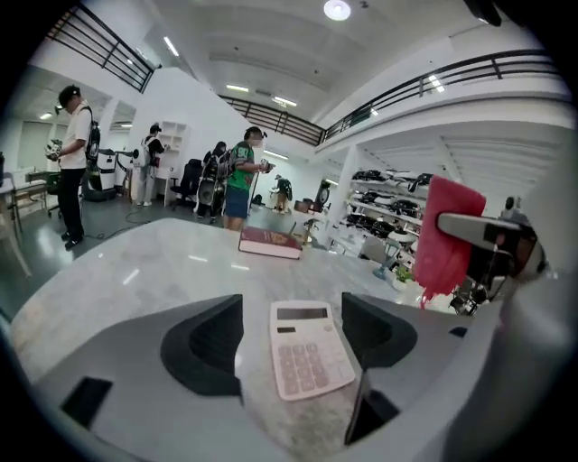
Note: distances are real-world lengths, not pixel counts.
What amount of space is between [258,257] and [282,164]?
5.65 meters

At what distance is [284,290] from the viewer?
0.32 m

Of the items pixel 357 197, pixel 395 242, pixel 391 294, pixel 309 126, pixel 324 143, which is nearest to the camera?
pixel 391 294

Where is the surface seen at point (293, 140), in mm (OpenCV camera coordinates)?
(55, -3182, 4329)

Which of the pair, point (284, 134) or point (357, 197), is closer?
point (357, 197)

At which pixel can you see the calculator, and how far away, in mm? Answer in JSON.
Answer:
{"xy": [307, 348], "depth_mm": 164}

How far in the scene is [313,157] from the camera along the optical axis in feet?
15.33

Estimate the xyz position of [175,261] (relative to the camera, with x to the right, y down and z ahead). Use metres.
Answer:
(-0.282, 0.076, 0.266)

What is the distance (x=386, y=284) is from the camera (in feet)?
1.62

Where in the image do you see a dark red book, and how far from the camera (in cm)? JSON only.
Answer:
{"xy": [268, 241], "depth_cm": 45.6}

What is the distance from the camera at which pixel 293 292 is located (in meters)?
0.32

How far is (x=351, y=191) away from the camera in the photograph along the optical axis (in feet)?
8.59

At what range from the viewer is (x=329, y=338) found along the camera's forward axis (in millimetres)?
187

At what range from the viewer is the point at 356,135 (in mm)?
2386

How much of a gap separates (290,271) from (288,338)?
0.24m

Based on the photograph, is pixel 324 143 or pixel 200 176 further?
pixel 324 143

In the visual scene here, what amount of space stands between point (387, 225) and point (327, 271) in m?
1.89

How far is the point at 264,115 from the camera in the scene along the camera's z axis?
384.0 centimetres

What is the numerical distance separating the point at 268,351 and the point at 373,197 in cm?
240.4
